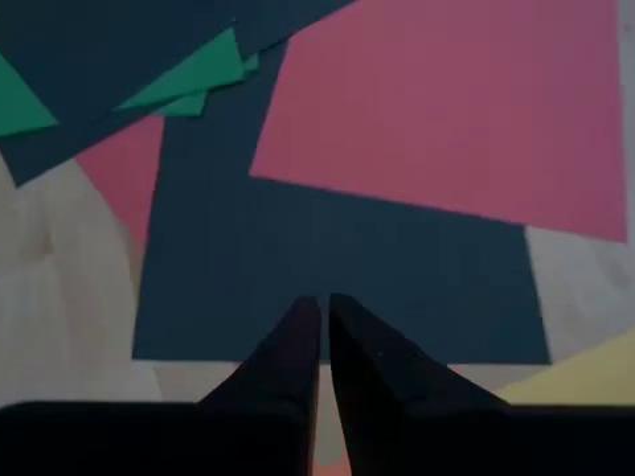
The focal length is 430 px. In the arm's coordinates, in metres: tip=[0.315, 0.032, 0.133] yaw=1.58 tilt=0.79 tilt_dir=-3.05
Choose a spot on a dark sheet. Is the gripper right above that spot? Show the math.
Dark sheet: at (261, 242)
Spot straight below the gripper: (317, 375)
Gap right in the image: about -0.032 m
Gap up in the image: about 0.077 m
Image right, in the arm's axes = (cos(yaw), sin(yaw)) = (cos(1.58), sin(1.58)) = (-0.009, 1.000)
Image up, in the arm's axes = (-sin(yaw), cos(yaw)) = (-1.000, -0.009)
Move = gap right * image right + gap up * image up = -0.032 * (-0.009, 1.000) + 0.077 * (-1.000, -0.009) = (-0.077, -0.033) m
New position = tip + move = (0.315, 0.032) + (-0.077, -0.033) = (0.238, -0.001) m
Distance to move = sqrt((-0.077)^2 + (-0.033)^2) = 0.084 m
Lined up (within 0.02 m)? 0.084 >= 0.02, so no
